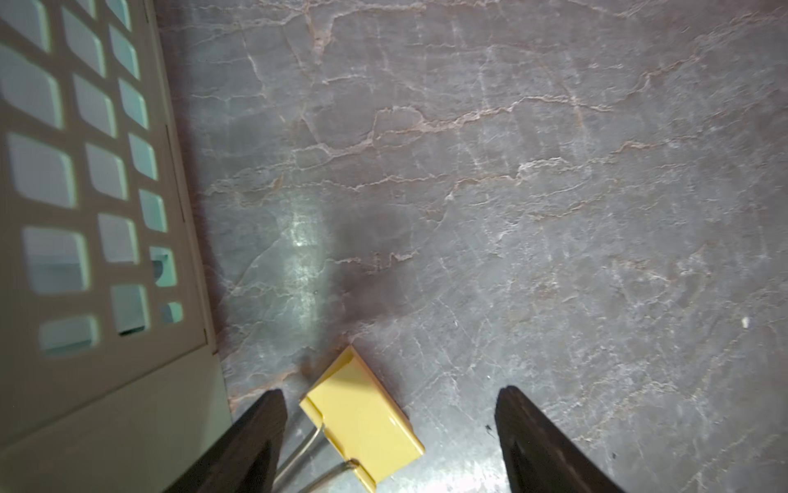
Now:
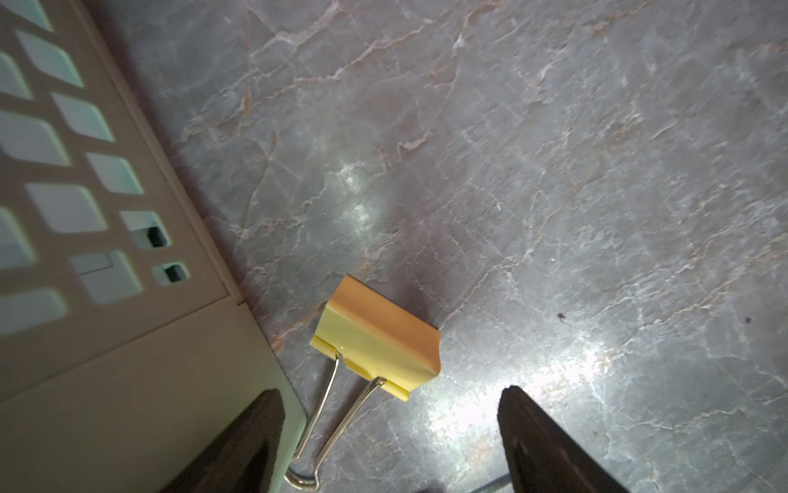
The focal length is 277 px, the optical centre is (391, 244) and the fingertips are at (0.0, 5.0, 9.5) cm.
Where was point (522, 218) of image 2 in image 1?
[471, 337]
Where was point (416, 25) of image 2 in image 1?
[423, 175]
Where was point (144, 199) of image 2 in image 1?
[166, 237]
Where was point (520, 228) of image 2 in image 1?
[469, 345]
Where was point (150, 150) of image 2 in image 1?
[179, 194]
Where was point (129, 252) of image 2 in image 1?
[147, 288]
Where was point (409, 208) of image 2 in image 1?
[388, 306]
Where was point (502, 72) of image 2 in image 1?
[474, 226]
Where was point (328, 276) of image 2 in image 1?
[301, 349]
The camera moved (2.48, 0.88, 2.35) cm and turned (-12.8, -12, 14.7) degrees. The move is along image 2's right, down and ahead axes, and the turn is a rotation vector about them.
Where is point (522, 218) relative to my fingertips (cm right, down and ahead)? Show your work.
In image 1: (471, 337)
Lens distortion: small, but non-square pixels can throw off triangulation
Depth ≈ 12.4 cm
Right of the camera = (x − centre x) × depth / focal length = (522 − 391) × 12.4 / 277 = 5.9 cm
Down from the camera = (y − centre y) × depth / focal length = (218 − 244) × 12.4 / 277 = -1.2 cm
Offset = (right, down, depth) − fingertips = (5.9, -1.2, 12.4) − (0.0, 5.0, 9.5) = (5.9, -6.2, 2.9) cm
If I closed now, would that point be between the fingertips? no
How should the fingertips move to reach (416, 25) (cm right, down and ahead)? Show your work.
In image 1: (423, 175)
Lens distortion: small, but non-square pixels can throw off triangulation
Depth ≈ 11.8 cm
Right of the camera ≈ 1.1 cm
Down from the camera ≈ -8.7 cm
Offset = (right, down, depth) − fingertips = (1.1, -8.7, 11.8) − (0.0, 5.0, 9.5) = (1.1, -13.7, 2.3) cm
If I closed now, would that point be between the fingertips? no
